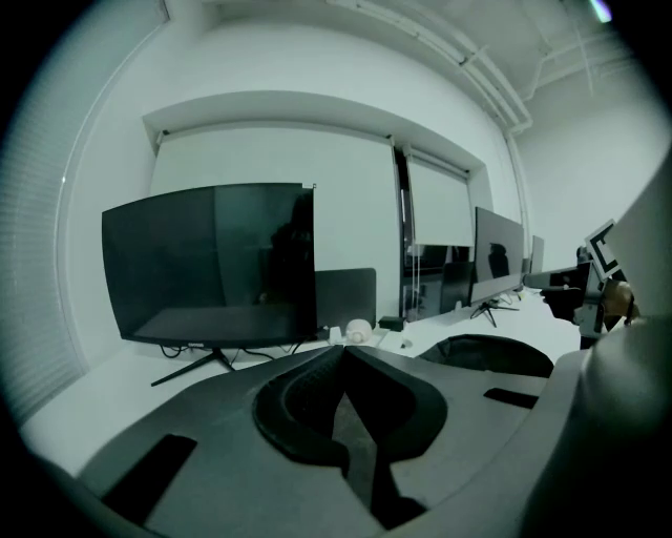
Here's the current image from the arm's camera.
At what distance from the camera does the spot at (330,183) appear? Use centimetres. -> 66.7 centimeters.
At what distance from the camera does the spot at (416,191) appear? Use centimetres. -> 86.3 centimeters.
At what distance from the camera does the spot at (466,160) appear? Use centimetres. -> 85.1 centimeters.
